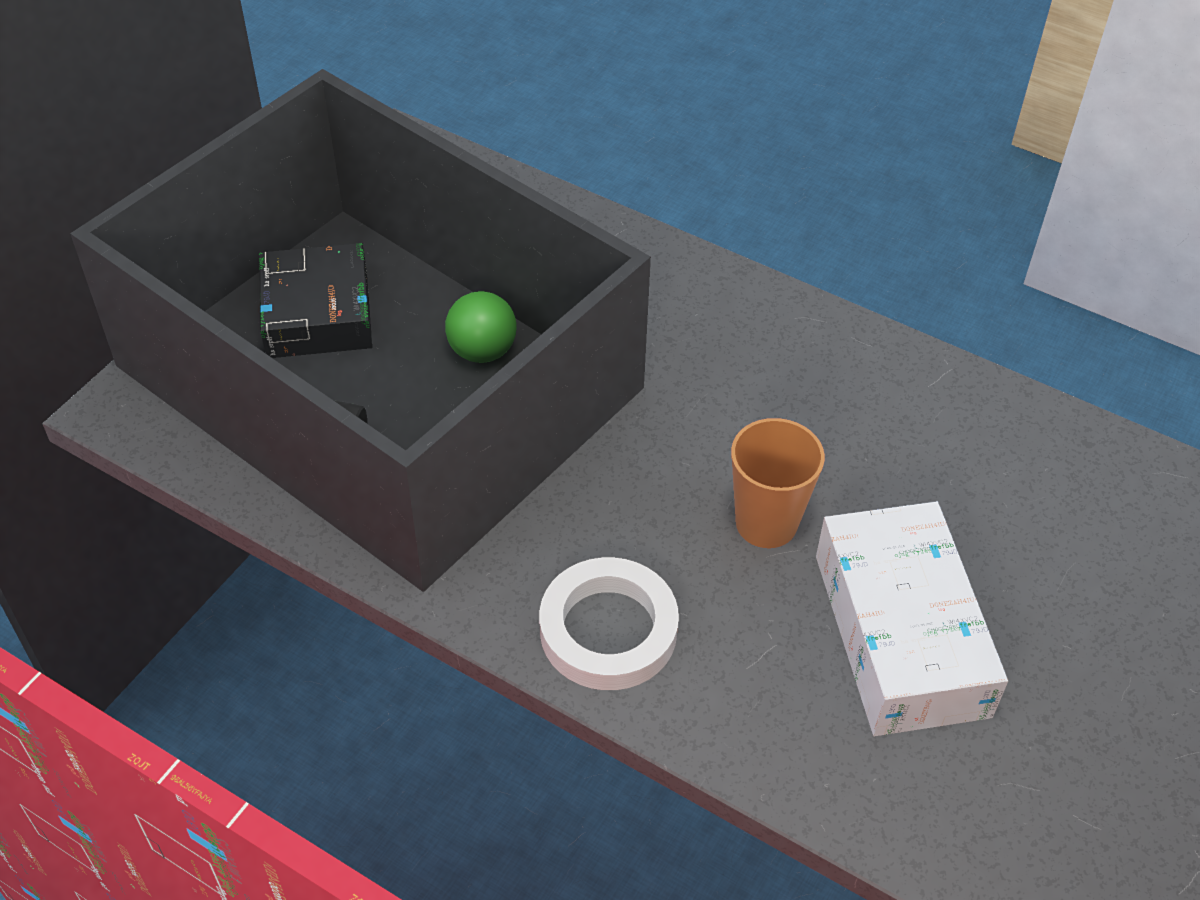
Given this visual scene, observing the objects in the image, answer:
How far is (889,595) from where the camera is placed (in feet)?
4.025

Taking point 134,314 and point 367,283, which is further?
point 367,283

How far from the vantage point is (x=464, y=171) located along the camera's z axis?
139.4 centimetres

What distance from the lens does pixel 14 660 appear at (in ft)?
3.483

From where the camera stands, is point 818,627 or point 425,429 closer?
point 818,627

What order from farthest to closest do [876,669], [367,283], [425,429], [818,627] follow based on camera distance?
1. [367,283]
2. [425,429]
3. [818,627]
4. [876,669]

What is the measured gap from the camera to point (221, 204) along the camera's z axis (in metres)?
1.434

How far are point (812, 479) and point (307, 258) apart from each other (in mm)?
554

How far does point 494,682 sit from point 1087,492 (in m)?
0.556

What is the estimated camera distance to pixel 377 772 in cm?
206.3

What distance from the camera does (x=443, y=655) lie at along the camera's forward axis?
1.274 meters

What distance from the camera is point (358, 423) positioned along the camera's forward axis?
118.9 centimetres

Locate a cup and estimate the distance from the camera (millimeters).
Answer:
(778,466), 1327 millimeters

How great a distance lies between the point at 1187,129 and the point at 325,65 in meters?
1.625

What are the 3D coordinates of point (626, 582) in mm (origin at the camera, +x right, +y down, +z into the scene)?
(22, 111, 1280)

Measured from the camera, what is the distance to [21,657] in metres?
2.169

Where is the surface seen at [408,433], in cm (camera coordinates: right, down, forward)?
(-17.5, -1.5, 139.9)

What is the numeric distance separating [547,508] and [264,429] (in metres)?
0.253
